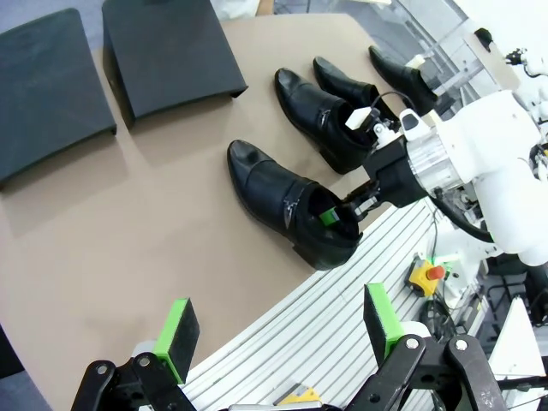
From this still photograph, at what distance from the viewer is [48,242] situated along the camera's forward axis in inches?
14.51

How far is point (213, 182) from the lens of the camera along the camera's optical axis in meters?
0.516

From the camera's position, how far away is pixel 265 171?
494 mm

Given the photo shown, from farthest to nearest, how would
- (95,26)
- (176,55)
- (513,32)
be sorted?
(513,32)
(95,26)
(176,55)

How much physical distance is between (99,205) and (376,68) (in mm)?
842

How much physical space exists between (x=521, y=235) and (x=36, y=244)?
26.72 inches

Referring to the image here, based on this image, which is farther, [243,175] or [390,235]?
[390,235]

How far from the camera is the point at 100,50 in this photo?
0.487 metres

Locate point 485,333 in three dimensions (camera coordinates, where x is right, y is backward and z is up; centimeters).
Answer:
(175.6, -203.7, -101.9)

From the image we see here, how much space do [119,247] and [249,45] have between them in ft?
1.741

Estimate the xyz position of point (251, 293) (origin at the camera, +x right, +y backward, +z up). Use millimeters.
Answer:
(-37, -482, -130)

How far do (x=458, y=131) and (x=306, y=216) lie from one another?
0.799ft

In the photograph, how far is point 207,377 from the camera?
53.3cm

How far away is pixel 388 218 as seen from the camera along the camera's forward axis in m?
0.857

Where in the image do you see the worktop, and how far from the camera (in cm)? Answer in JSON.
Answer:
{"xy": [155, 232], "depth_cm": 44.8}

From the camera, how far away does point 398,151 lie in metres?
0.386

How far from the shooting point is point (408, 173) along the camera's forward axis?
38.4cm

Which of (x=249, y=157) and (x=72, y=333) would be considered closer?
(x=72, y=333)
